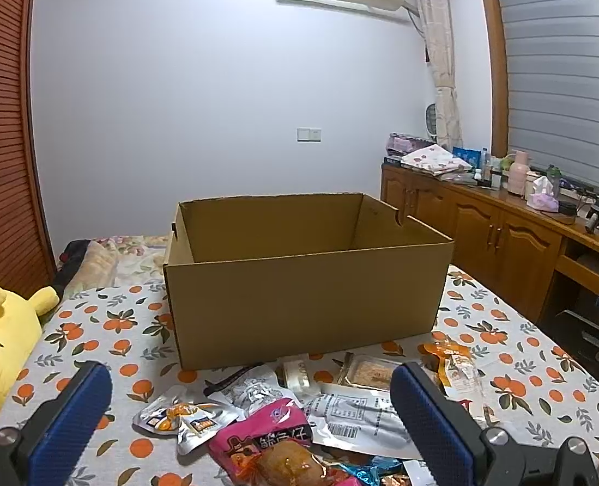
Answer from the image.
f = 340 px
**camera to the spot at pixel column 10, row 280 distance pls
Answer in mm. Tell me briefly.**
754 mm.

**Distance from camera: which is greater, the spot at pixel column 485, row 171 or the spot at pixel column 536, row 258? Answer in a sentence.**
The spot at pixel column 485, row 171 is more distant.

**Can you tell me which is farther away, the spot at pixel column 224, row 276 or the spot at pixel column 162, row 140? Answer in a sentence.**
The spot at pixel column 162, row 140 is further.

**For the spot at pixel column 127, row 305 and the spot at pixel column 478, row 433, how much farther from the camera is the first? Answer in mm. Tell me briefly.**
357 mm, approximately.

